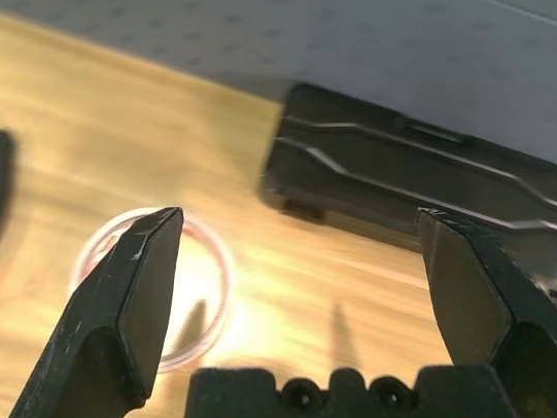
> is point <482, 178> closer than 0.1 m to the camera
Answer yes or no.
no
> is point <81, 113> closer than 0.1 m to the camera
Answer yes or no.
no
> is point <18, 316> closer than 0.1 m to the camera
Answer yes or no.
no
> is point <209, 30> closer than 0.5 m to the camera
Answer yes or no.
yes
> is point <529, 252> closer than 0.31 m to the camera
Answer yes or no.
yes
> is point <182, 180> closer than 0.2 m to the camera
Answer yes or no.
no
